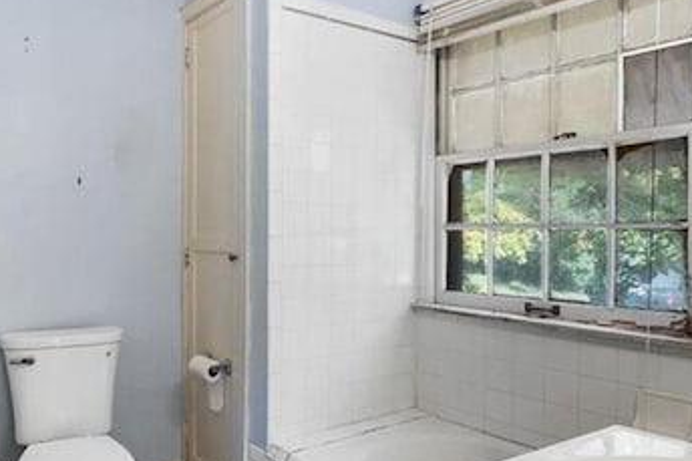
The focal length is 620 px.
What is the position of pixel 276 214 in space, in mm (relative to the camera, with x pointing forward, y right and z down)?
(2164, -253, -56)

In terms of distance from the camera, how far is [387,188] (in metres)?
2.53

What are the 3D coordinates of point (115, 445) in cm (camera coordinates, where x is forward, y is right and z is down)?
(193, -76, 70)

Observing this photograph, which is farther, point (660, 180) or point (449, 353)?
point (449, 353)

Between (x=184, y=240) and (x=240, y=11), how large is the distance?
0.94 meters

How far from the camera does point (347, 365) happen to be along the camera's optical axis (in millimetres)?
2385

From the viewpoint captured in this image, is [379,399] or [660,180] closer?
[660,180]

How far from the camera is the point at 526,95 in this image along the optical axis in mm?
2394

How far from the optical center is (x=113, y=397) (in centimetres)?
229

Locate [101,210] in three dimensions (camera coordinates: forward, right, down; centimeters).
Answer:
(232, -96, -8)

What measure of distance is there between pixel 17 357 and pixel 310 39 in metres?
1.51

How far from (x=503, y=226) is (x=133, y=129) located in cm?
148

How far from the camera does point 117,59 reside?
2.36 meters

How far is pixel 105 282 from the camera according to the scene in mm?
2325

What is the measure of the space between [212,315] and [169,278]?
27cm

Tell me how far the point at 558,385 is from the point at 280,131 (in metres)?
1.26

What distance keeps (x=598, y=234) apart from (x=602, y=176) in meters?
0.19

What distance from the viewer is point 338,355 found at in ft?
7.74

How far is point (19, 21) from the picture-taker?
6.94 ft

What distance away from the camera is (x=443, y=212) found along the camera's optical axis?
2634mm

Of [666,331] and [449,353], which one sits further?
[449,353]
